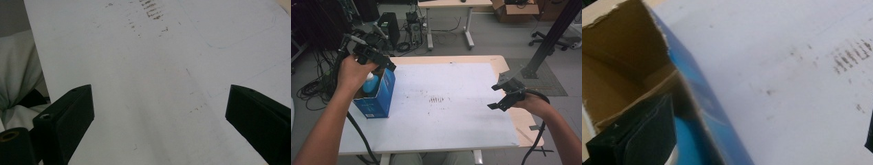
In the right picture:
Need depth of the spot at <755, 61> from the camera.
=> 15 in.
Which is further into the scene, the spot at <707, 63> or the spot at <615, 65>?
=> The spot at <707, 63>.
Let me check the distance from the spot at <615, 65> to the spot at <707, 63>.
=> 5 in.
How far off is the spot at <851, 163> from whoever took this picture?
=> 13 in.
